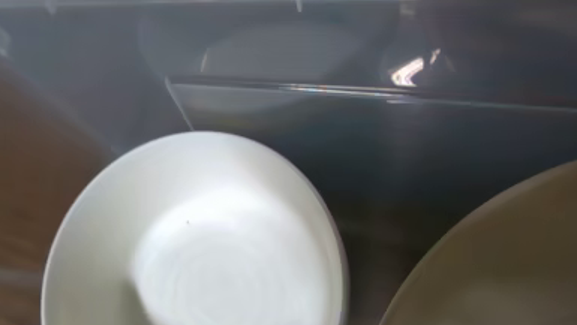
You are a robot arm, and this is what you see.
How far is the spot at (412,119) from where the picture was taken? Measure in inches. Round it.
Close to 7 in.

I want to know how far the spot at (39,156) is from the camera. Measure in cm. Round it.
Its depth is about 21 cm.

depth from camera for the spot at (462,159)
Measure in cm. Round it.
Looks like 18 cm.

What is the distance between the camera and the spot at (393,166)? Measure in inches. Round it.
Roughly 8 in.

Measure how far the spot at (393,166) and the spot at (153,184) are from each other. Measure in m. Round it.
Straight line: 0.10 m.

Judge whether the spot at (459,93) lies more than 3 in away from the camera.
yes

